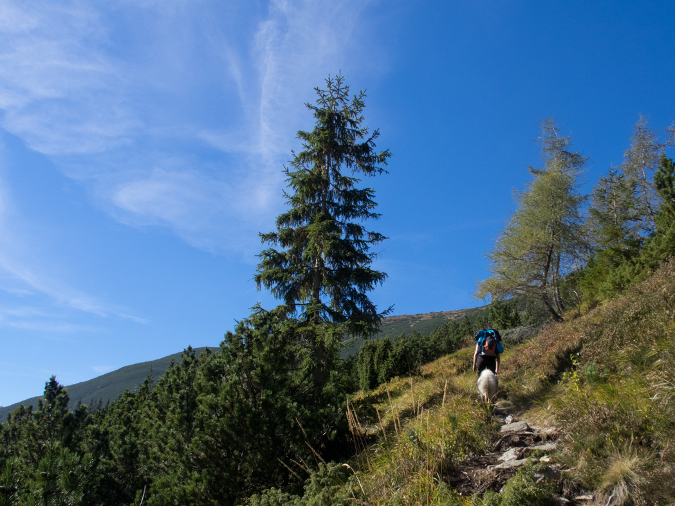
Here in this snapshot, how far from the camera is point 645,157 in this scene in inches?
1077

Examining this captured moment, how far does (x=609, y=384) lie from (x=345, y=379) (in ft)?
16.1

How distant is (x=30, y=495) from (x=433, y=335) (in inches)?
1600

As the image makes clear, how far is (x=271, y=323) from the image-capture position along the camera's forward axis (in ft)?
25.6

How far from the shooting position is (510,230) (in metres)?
20.7

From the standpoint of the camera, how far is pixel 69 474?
4.26 metres

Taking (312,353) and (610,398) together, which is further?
(312,353)

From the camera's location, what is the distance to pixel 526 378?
8028mm

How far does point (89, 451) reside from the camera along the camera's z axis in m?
8.55

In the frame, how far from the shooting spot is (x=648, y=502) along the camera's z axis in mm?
2655

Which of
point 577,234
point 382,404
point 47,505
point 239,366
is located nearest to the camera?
point 47,505

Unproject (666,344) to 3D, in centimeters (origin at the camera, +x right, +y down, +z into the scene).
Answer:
(421, 118, 474)

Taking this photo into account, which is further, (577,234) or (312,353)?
(577,234)

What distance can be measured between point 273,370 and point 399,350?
16.3m

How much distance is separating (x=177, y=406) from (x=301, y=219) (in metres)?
9.20

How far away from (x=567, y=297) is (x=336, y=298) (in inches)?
745

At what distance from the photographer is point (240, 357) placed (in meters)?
6.29

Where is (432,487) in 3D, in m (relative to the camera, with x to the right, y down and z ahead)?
(0.92, 2.26, 3.62)

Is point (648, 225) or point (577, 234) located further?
point (648, 225)

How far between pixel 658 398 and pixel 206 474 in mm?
5470

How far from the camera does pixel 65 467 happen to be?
4.27m

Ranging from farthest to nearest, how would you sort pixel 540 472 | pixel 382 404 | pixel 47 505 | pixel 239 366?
pixel 382 404 > pixel 239 366 > pixel 47 505 > pixel 540 472

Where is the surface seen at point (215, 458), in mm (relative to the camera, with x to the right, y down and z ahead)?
(-1726, 2929, 5425)
